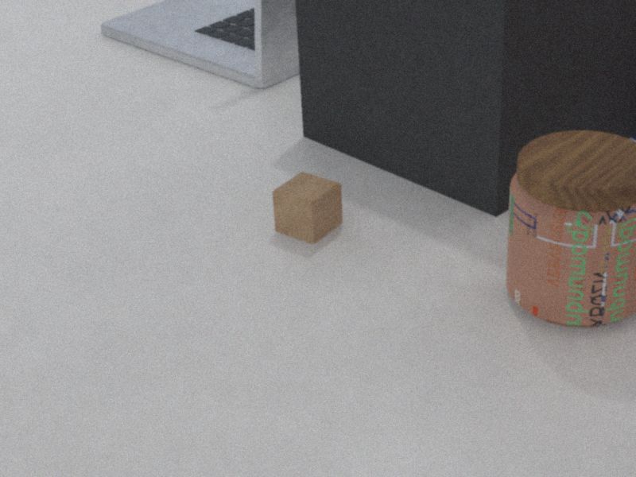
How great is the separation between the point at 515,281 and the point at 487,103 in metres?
0.138

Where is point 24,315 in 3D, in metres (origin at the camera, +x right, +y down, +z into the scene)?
(-0.188, 0.049, 0.720)

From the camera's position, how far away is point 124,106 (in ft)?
3.269

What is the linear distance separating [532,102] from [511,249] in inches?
5.50

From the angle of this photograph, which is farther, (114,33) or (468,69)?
(114,33)

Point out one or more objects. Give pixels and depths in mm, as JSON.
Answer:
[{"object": "jar", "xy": [574, 229], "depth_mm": 640}]

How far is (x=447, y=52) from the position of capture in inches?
30.33

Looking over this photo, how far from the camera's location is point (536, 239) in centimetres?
65.8

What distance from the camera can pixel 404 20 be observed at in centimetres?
78.8

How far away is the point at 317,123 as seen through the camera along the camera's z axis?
0.904m

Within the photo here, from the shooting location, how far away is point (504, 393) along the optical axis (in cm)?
63.1

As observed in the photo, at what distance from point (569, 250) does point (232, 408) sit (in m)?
0.212

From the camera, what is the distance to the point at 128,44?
1.127 meters

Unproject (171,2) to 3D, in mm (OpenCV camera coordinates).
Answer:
(-155, -250, 1194)

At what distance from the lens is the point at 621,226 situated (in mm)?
639

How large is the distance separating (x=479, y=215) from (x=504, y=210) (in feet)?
0.058
